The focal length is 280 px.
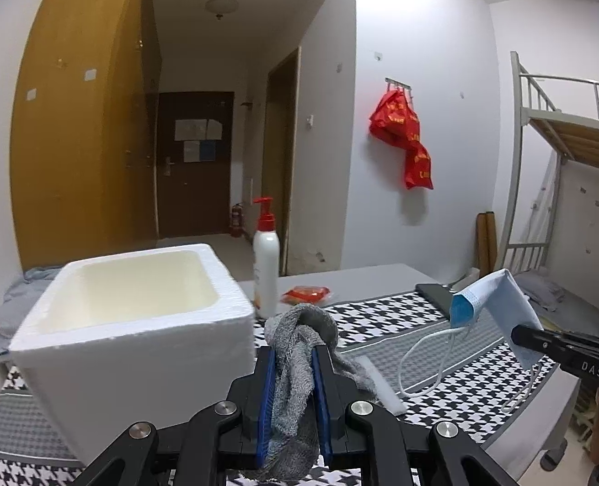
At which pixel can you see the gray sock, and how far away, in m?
(296, 375), 0.096 m

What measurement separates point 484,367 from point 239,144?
3926mm

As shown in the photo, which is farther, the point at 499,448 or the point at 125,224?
the point at 125,224

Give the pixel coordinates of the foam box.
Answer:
(139, 329)

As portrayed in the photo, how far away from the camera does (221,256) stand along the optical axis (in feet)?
10.053

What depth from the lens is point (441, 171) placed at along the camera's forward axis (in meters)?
1.752

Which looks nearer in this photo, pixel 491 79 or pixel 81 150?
pixel 81 150

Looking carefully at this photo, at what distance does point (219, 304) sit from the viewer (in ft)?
0.573

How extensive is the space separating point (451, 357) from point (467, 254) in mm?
2119

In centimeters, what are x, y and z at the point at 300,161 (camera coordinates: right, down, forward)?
(1.1, -62.3, 207.0)

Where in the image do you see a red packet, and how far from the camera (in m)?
(305, 293), 0.518 m

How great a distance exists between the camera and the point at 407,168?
62.78 inches

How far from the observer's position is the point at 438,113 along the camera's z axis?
1.616 metres

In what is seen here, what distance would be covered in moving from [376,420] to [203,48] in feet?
13.450

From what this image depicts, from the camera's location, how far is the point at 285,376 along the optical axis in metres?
0.102

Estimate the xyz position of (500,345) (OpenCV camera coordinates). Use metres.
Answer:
(0.371, 0.172, 0.394)

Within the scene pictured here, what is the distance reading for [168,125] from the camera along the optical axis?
329.3cm

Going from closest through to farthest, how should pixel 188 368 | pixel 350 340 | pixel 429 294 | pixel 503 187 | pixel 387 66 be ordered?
pixel 188 368
pixel 350 340
pixel 429 294
pixel 387 66
pixel 503 187

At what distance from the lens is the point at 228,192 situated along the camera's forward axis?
3889 millimetres

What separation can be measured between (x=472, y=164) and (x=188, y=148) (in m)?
3.341
